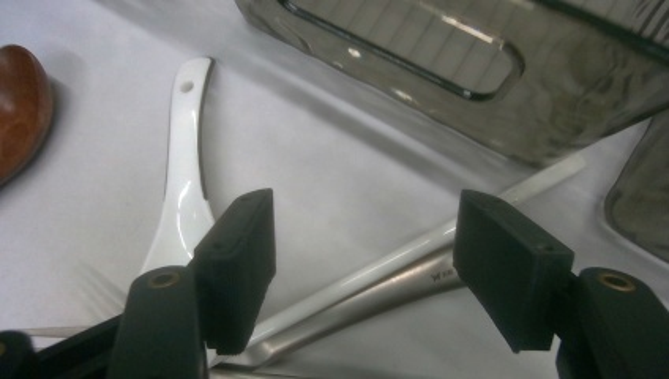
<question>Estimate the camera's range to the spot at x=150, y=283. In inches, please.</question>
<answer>Approximately 2.5 inches.</answer>
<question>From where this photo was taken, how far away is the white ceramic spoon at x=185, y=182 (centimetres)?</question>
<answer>Close to 13.6 centimetres.</answer>
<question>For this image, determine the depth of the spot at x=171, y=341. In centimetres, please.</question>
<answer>Estimated at 5.0 centimetres.</answer>
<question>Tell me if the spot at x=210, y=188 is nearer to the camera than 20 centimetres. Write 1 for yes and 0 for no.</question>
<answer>1</answer>
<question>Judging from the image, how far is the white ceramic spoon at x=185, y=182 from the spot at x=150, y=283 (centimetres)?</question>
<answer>Roughly 8.0 centimetres in a straight line.</answer>
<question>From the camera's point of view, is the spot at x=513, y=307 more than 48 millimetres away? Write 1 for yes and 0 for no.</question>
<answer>1</answer>
